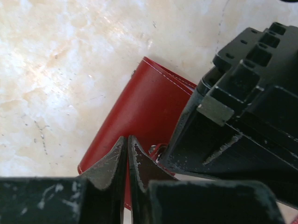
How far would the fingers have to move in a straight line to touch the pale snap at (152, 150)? ~2 centimeters
